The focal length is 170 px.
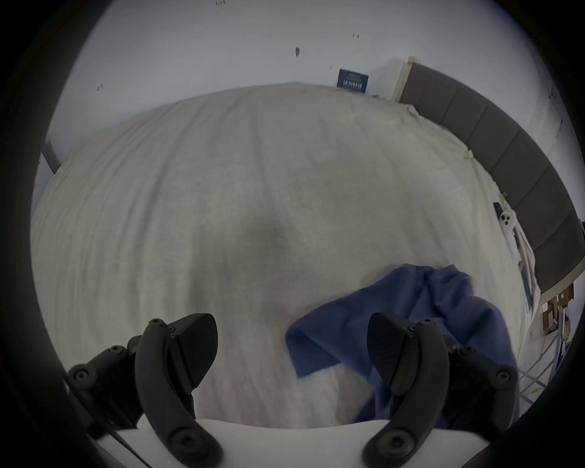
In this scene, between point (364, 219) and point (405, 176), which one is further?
point (405, 176)

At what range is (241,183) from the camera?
0.20 m

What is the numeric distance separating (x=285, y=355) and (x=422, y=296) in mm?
144

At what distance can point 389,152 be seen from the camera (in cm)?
27.8

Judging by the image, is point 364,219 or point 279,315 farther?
point 364,219

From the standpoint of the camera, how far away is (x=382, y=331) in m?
0.08

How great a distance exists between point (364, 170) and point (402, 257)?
5.56 inches

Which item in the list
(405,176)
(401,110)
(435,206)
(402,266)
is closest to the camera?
(402,266)

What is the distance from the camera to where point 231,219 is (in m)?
0.17

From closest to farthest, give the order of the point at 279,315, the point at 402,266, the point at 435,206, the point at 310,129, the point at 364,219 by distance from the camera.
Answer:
the point at 279,315 < the point at 402,266 < the point at 364,219 < the point at 435,206 < the point at 310,129

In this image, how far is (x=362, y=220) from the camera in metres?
0.18

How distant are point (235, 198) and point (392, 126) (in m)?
0.46

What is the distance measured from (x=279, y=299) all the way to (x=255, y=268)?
34 mm

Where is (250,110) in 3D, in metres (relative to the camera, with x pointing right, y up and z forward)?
(-0.101, 0.297, 0.335)

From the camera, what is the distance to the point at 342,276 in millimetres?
149

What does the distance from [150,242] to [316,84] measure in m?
0.92

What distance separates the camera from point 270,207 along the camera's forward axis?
18.1 cm

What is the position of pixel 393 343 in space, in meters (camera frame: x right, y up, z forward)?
(0.050, -0.055, 0.065)

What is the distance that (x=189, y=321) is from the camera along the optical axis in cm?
7.3

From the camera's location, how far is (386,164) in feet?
0.83

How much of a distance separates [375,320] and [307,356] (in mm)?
57

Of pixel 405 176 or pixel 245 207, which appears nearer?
pixel 245 207

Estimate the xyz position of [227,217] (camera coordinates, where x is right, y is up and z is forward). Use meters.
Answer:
(-0.067, 0.018, 0.168)
